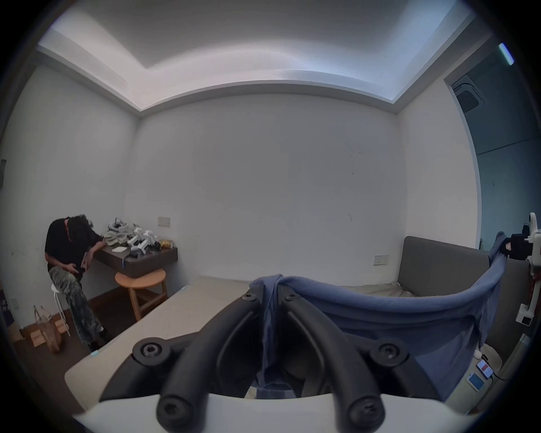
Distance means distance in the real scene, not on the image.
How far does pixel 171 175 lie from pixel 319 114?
1608mm

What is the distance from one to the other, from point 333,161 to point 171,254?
175.0 cm

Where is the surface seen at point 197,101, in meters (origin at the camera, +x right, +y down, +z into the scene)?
(-0.838, -1.316, 1.386)

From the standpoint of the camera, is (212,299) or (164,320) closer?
(164,320)

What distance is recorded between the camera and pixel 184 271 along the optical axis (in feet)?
4.72

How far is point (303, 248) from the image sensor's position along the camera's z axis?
134.2cm

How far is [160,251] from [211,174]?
85.8 centimetres

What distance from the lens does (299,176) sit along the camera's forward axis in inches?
52.42

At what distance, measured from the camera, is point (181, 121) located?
55.45 inches

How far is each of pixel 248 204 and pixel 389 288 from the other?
156.3 cm

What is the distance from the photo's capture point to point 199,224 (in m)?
1.41

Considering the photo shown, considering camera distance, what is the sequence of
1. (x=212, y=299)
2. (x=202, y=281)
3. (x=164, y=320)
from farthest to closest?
1. (x=202, y=281)
2. (x=212, y=299)
3. (x=164, y=320)

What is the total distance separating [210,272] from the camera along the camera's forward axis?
1.41 metres

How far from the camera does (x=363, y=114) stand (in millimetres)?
1261

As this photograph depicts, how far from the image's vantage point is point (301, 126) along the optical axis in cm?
131.7

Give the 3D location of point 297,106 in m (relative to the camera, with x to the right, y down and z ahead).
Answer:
(0.263, -1.078, 1.314)

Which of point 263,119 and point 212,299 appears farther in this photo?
point 263,119

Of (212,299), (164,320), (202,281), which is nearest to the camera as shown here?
(164,320)

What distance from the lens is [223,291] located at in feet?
3.84

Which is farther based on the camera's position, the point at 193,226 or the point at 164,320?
the point at 193,226

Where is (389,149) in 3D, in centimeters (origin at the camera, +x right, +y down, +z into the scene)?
(120.8, -69.4, 124.6)

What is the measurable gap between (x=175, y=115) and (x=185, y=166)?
73.4 centimetres

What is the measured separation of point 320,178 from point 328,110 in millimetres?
736
